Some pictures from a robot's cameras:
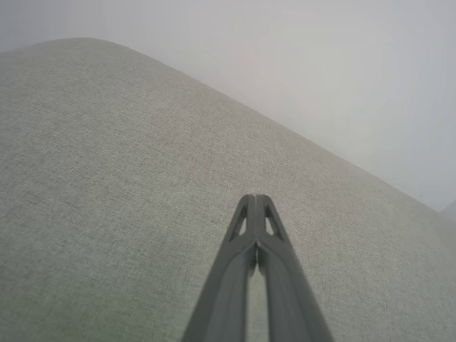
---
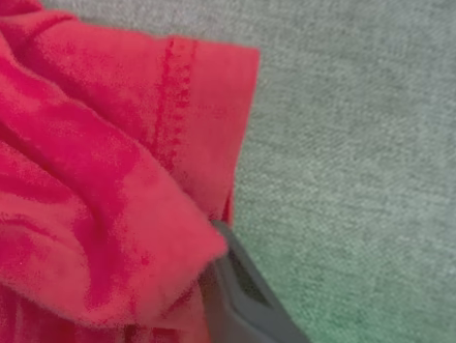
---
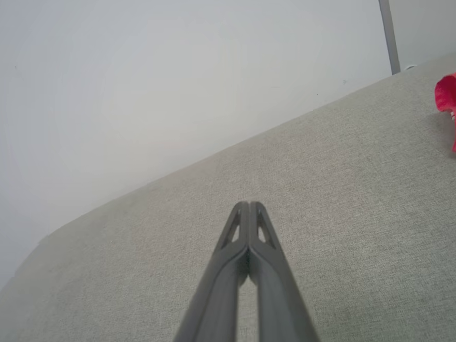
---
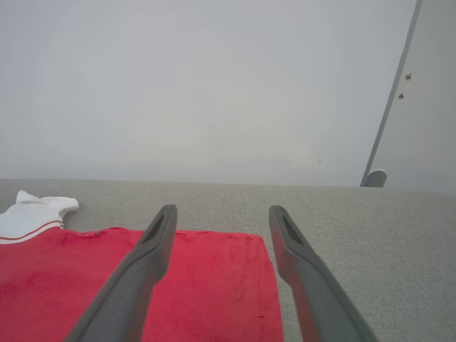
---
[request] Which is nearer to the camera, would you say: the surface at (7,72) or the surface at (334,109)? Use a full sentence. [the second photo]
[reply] Between the surface at (7,72) and the surface at (334,109), the one closer to the camera is the surface at (7,72).
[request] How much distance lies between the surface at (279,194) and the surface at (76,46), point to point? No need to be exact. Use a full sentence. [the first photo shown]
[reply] A straight line from the surface at (279,194) to the surface at (76,46) would be 38 centimetres long.
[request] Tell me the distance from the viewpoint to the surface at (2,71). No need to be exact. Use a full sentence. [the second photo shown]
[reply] Relative to the camera, the surface at (2,71) sits at a depth of 9 centimetres.
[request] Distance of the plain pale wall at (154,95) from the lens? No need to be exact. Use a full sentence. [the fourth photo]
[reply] The plain pale wall at (154,95) is at a depth of 48 centimetres.
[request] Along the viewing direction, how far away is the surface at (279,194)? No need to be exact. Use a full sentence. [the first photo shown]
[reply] The estimated depth of the surface at (279,194) from the camera is 29 centimetres.
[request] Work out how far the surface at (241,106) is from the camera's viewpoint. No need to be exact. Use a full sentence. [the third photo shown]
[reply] The camera sees the surface at (241,106) at a depth of 62 centimetres.
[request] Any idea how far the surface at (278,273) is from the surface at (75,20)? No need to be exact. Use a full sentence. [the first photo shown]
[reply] Between the surface at (278,273) and the surface at (75,20), the distance is 78 centimetres.
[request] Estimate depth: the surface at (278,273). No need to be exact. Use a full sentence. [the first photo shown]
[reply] In camera coordinates, the surface at (278,273) has a depth of 7 centimetres.
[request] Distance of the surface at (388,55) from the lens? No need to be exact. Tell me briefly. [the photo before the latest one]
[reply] The depth of the surface at (388,55) is 53 centimetres.
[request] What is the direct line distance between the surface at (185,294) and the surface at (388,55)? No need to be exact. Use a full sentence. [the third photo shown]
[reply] As the crow flies, the surface at (185,294) to the surface at (388,55) is 61 centimetres.
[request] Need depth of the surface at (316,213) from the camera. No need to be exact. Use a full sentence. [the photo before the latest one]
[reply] The image puts the surface at (316,213) at a depth of 25 centimetres.
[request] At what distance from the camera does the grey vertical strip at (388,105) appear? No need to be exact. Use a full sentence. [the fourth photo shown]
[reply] The image puts the grey vertical strip at (388,105) at a depth of 46 centimetres.
